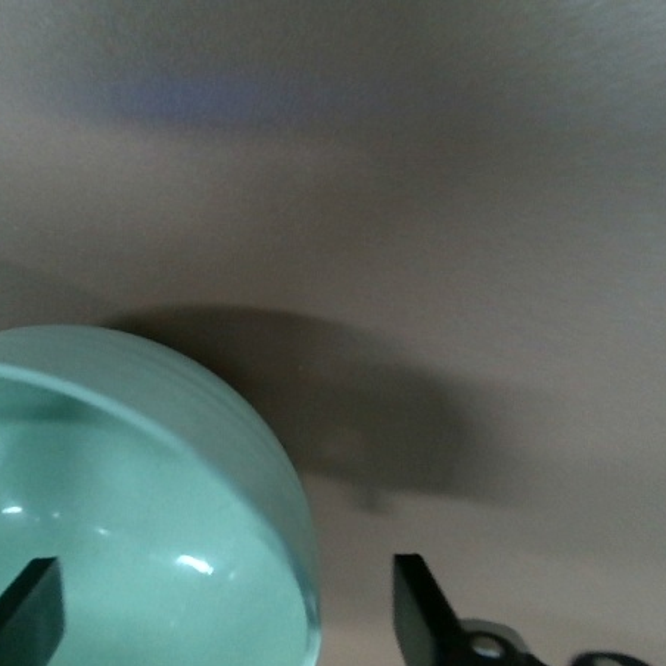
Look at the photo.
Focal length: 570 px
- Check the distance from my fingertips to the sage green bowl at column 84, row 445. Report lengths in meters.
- Around 0.065 m.
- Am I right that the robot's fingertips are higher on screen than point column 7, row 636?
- Yes.
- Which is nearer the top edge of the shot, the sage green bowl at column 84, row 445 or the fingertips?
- The sage green bowl at column 84, row 445.
